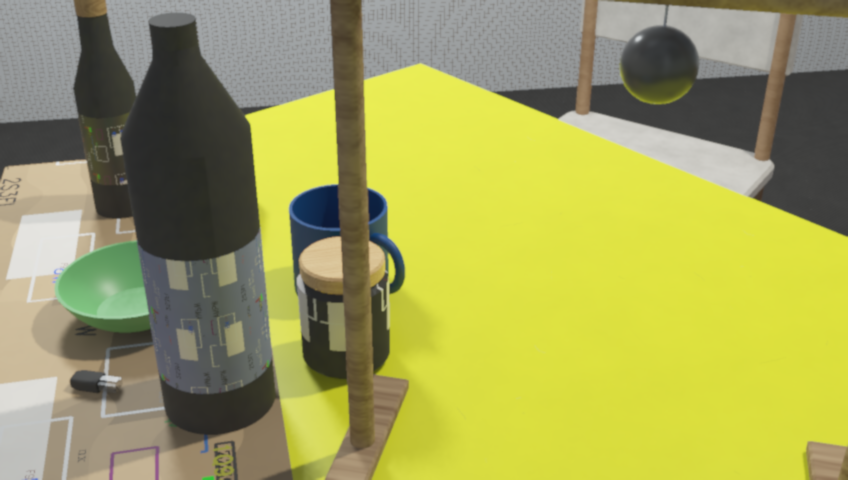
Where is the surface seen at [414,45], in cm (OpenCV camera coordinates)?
(-3.1, -64.1, 329.6)

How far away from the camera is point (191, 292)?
27.51 inches

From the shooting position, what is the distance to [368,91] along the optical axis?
4.510 ft

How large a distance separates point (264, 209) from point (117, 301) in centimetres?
21.5

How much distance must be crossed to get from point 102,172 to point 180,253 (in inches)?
15.53

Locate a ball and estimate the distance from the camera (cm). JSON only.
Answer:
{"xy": [659, 64], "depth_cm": 53.0}

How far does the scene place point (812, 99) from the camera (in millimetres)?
3368

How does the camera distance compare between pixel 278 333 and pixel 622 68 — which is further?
pixel 278 333

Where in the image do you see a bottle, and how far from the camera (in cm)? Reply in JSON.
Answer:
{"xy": [102, 108], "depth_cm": 99.7}

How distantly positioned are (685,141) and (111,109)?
1.270 meters

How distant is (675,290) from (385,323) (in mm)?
296

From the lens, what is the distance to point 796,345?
865mm

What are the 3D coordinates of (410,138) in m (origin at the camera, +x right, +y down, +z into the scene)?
(-0.017, -0.126, 1.240)

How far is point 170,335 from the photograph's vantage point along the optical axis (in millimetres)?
723

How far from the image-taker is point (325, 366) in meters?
0.814

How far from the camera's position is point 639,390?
81.2cm

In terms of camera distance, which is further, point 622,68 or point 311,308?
point 311,308

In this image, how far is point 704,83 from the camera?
349.4 cm

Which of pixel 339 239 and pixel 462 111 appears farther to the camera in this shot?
pixel 462 111
